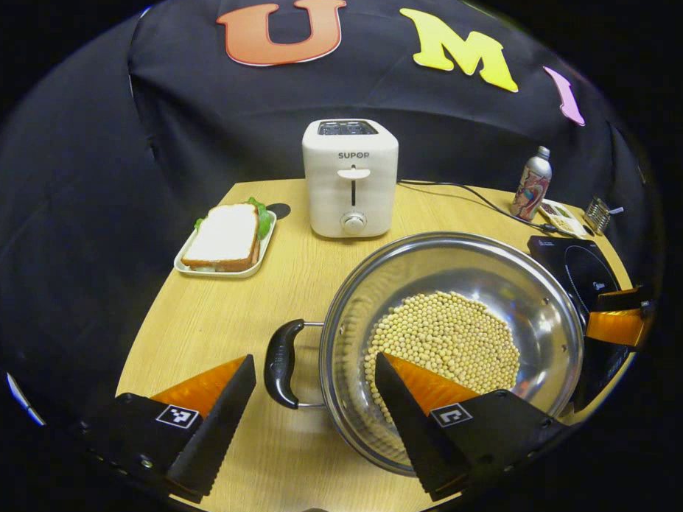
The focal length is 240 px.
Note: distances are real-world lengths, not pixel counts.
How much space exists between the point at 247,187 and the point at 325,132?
0.269 meters

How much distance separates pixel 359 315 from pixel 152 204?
64.0 cm

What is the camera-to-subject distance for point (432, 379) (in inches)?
4.01

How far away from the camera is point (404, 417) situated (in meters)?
0.084

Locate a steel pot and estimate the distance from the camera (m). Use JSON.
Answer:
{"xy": [418, 269], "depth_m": 0.246}

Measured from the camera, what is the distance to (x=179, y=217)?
573mm

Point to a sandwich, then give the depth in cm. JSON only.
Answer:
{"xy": [225, 240], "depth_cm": 29.1}

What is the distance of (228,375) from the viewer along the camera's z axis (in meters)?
0.102

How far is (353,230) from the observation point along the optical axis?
1.070ft

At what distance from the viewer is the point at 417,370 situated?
0.113 m

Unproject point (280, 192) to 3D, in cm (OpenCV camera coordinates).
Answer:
(-12.7, -15.3, 47.1)

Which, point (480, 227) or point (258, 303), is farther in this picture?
point (480, 227)

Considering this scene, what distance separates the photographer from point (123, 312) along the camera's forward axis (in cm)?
41.7

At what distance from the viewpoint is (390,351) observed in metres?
0.205

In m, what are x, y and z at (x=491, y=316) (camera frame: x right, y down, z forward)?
(0.175, 0.077, 0.225)

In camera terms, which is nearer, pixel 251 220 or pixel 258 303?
pixel 258 303

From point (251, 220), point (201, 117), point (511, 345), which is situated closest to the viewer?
point (511, 345)

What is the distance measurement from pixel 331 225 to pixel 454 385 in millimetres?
278

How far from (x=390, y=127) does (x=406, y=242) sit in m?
0.414

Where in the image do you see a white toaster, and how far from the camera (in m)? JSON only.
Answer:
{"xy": [351, 176], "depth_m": 0.266}
